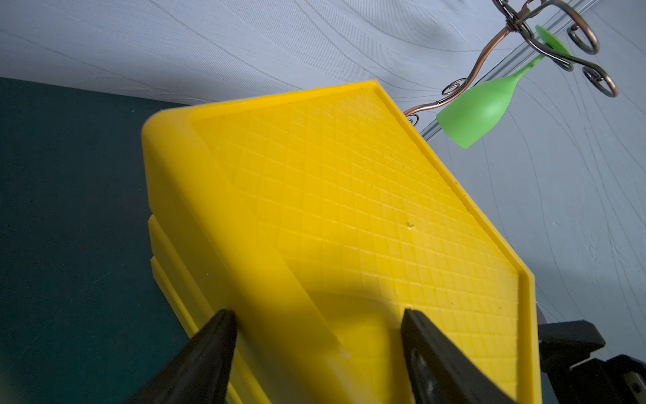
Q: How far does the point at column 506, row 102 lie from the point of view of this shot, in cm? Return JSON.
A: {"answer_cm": 34.7}
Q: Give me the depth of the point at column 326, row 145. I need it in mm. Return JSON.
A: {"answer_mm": 137}
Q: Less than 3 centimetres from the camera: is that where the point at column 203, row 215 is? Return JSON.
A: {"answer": false}
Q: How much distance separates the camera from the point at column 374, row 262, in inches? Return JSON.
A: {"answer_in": 4.4}
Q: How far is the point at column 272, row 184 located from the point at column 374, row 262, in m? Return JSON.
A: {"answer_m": 0.061}
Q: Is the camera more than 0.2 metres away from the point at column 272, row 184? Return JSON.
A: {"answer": false}
